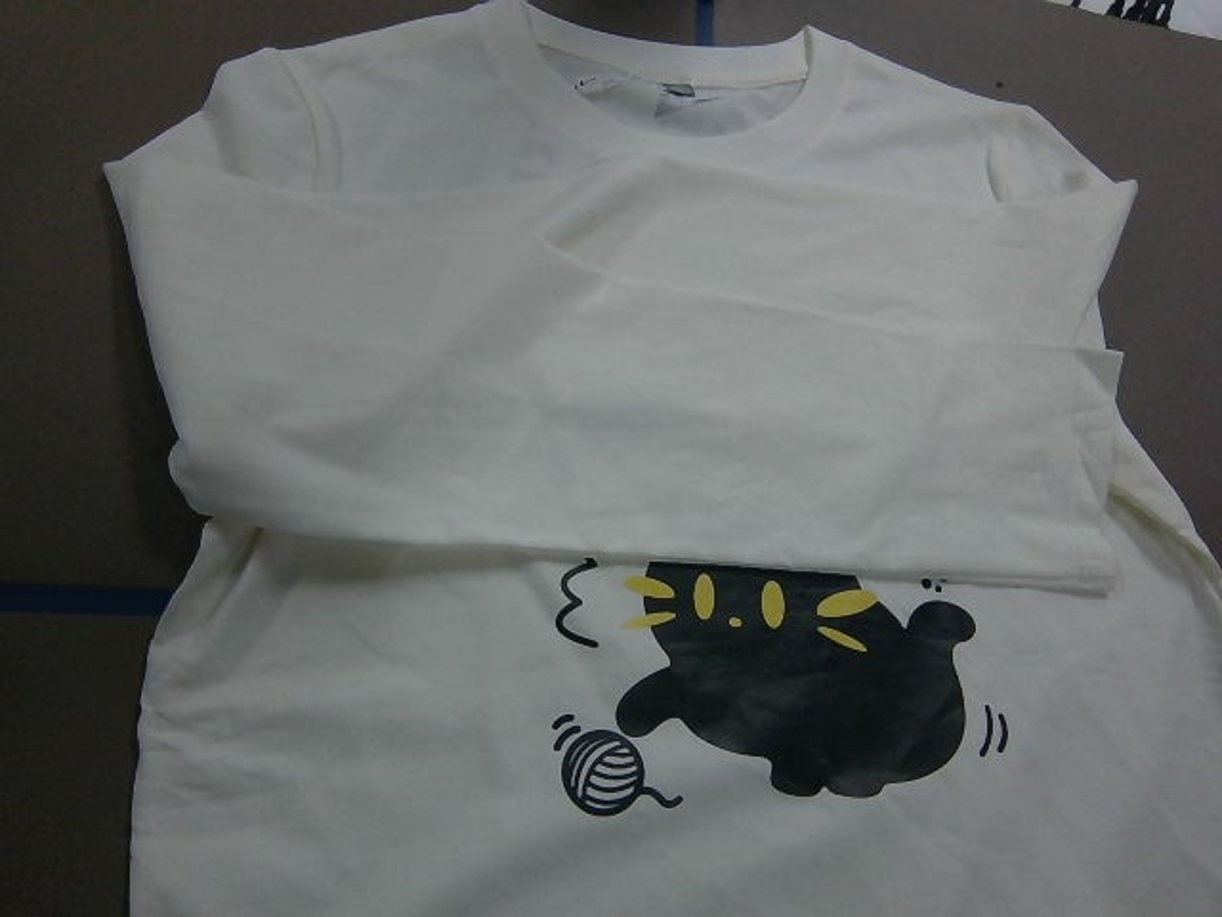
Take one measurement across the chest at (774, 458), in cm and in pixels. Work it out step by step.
Physical size ≈ 45.3 cm
Edge pixels: (172, 458), (1150, 458)
Size in the image = 1150 - 172 = 978 px
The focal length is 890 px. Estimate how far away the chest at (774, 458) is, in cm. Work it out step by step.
Distance from the camera = focal length * physical size / size in the image = 890 * 45.3 / 978 = 41.2 cm
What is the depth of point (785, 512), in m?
0.391
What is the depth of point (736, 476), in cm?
39.3
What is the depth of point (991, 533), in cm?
41.3
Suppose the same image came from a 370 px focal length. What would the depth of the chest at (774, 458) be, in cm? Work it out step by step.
Distance from the camera = focal length * physical size / size in the image = 370 * 45.3 / 978 = 17.1 cm
